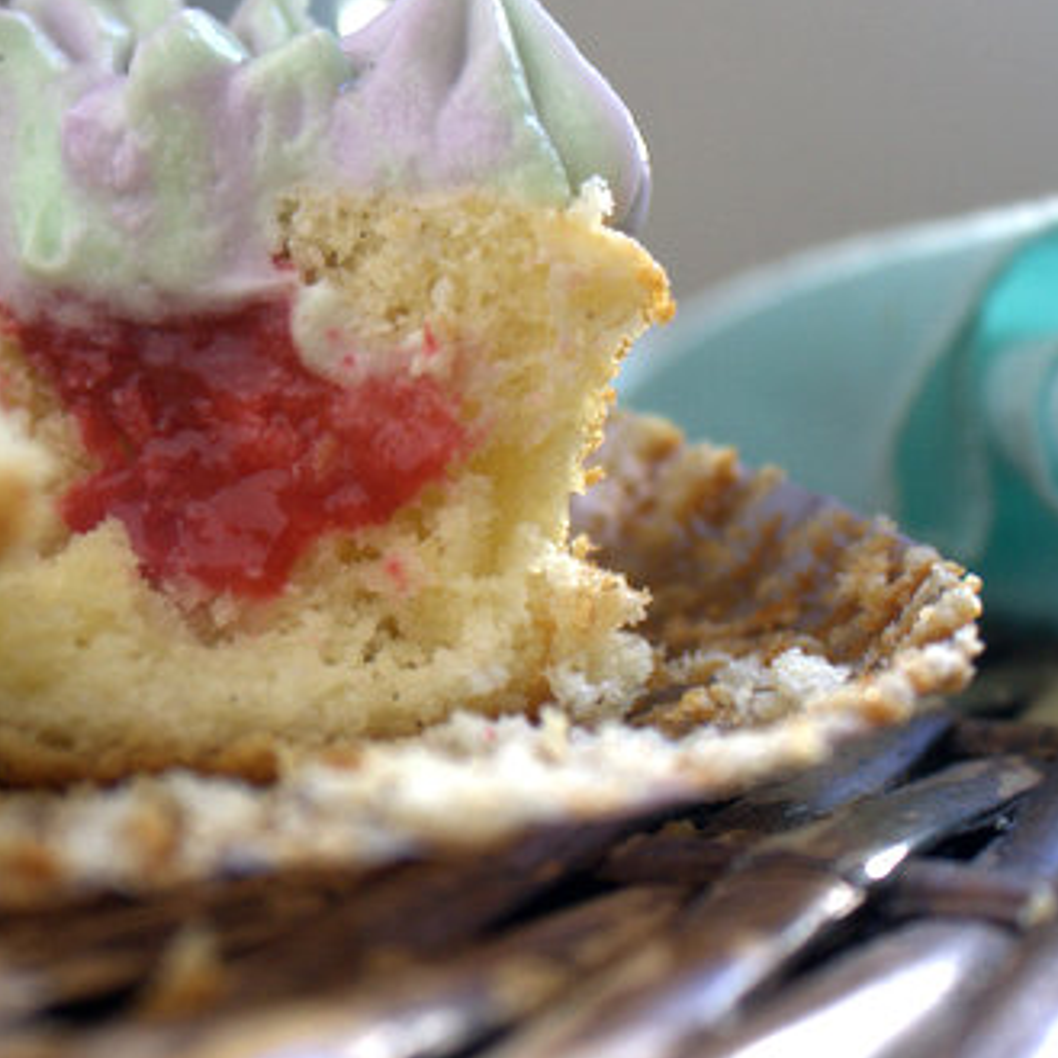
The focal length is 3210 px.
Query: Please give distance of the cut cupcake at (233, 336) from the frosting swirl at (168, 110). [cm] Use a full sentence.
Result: The distance of the cut cupcake at (233, 336) from the frosting swirl at (168, 110) is about 1.6 centimetres.
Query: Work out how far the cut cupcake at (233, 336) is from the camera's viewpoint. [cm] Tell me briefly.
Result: The depth of the cut cupcake at (233, 336) is 22.1 centimetres.
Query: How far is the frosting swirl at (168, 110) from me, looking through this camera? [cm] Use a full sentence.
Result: The camera sees the frosting swirl at (168, 110) at a depth of 21.6 centimetres.
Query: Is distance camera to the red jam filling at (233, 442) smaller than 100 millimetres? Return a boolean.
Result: false
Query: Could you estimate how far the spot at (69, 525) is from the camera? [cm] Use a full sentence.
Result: Measured from the camera, the spot at (69, 525) is 22.0 centimetres away.
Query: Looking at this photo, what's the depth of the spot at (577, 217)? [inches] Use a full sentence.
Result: The distance from the camera to the spot at (577, 217) is 8.3 inches.
